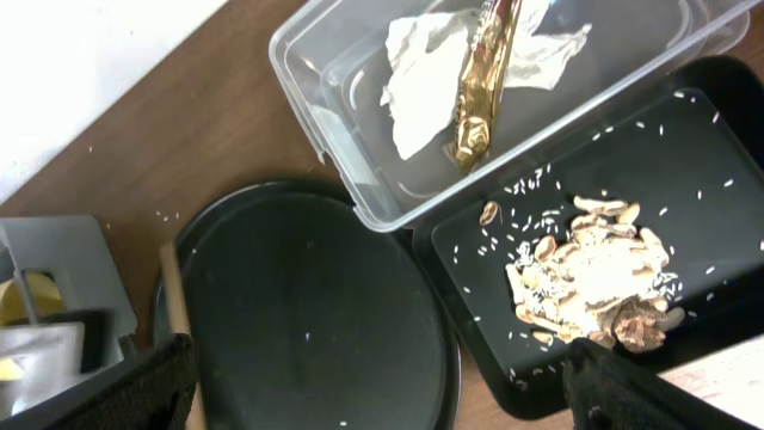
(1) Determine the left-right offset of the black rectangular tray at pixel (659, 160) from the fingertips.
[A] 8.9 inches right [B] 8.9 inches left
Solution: [A] 8.9 inches right
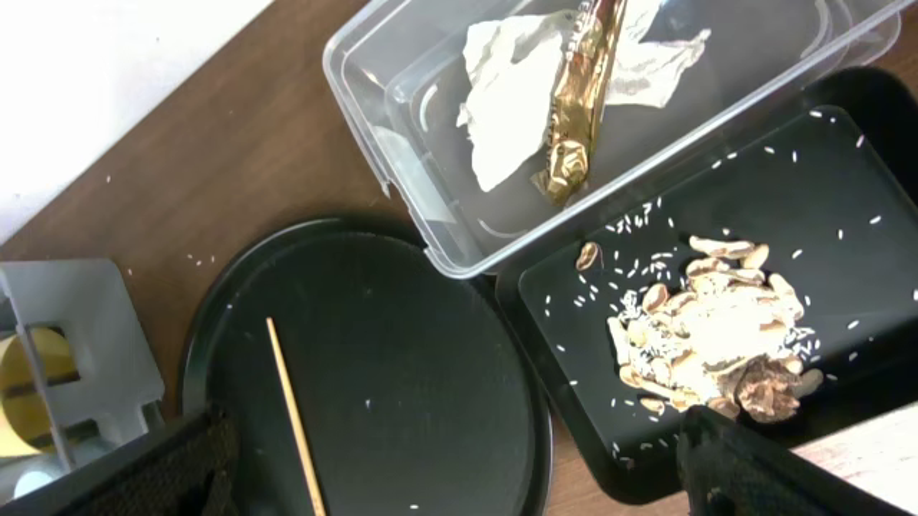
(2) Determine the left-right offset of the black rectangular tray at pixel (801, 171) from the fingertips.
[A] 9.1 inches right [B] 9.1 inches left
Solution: [A] 9.1 inches right
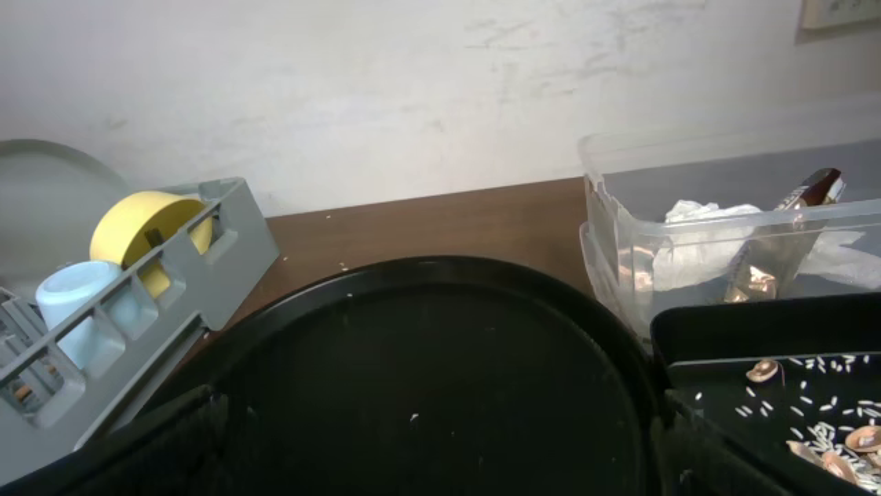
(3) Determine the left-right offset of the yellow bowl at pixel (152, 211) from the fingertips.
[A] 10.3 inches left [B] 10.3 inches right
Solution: [A] 10.3 inches left
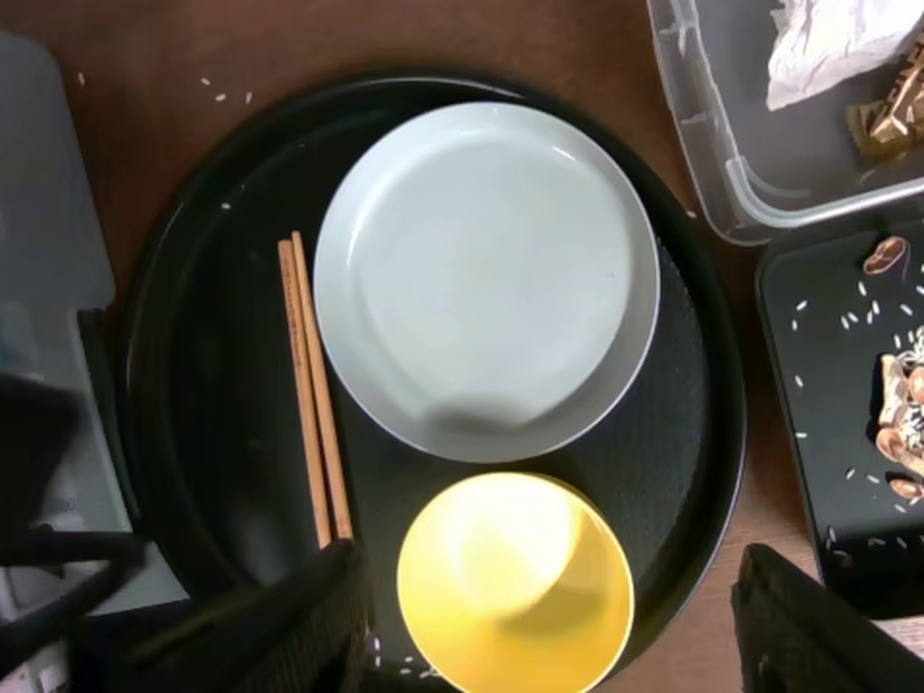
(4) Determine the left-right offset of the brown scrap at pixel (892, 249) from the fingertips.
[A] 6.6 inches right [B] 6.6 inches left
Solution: [A] 6.6 inches right
